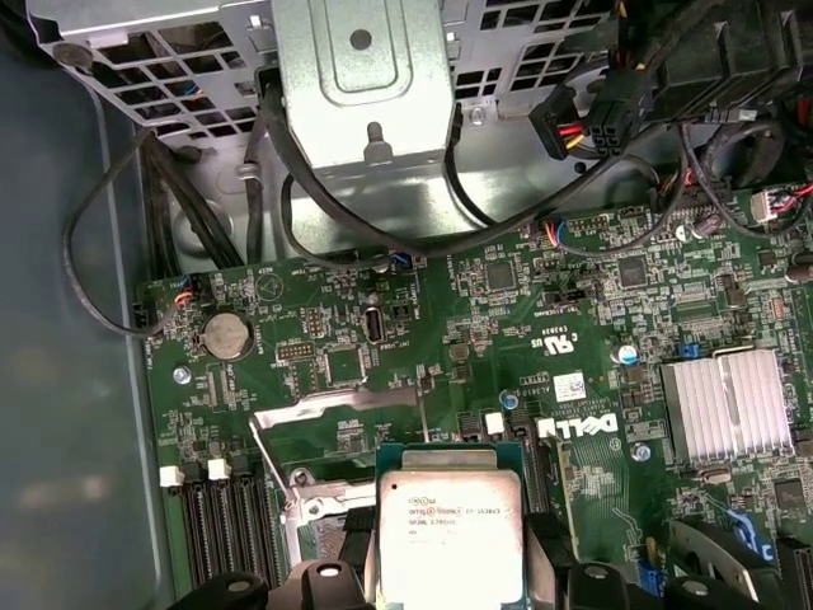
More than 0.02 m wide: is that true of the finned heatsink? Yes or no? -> yes
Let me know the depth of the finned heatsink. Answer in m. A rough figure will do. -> 0.21 m
